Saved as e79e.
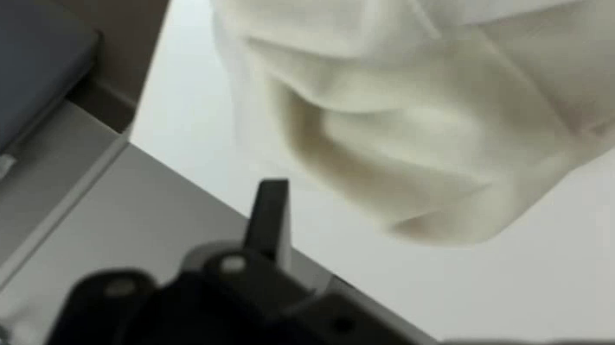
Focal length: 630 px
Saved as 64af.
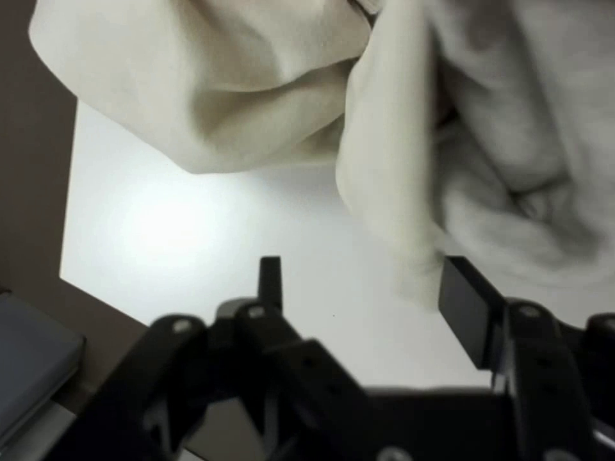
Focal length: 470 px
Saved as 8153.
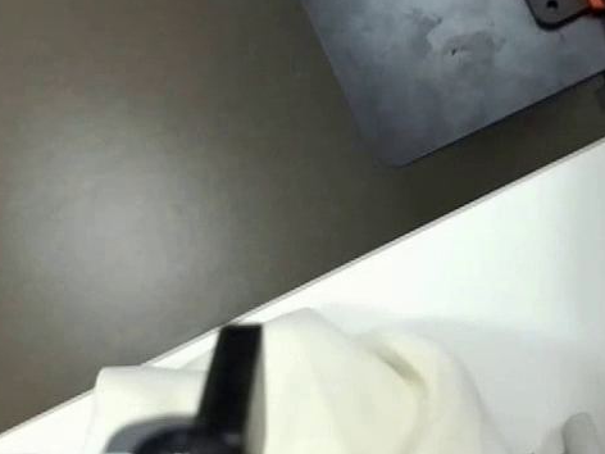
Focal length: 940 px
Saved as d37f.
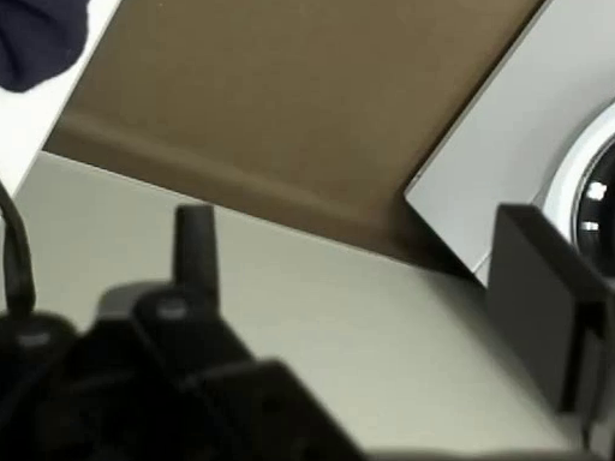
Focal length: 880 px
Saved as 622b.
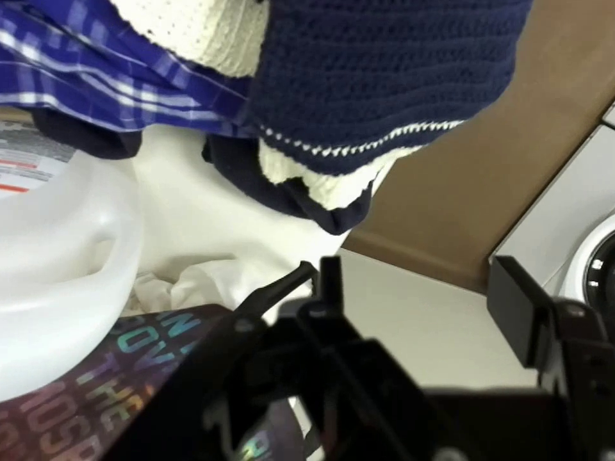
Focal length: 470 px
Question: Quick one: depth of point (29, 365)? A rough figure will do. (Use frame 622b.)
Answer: About 0.3 metres.

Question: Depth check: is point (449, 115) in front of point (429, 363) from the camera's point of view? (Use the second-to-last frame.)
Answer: No.

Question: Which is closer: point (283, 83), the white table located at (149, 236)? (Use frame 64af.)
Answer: Point (283, 83).

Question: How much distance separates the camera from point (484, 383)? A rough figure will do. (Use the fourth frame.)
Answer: About 1.7 metres.

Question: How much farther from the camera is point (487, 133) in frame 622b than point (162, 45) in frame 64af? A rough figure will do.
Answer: 1.4 metres.

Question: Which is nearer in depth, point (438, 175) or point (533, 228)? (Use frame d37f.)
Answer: Point (533, 228).

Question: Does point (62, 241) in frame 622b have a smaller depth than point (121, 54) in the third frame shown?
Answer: Yes.

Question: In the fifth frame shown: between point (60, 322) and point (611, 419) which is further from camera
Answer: Point (60, 322).

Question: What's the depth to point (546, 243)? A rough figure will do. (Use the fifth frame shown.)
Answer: About 1.7 metres.

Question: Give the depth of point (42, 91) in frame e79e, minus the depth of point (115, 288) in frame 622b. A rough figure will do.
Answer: 1.9 metres.

